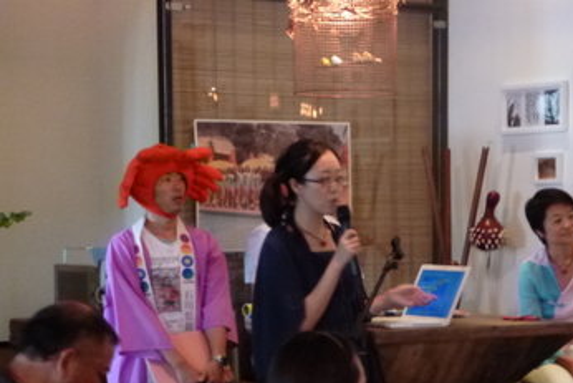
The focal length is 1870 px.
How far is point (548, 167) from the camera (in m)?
7.663
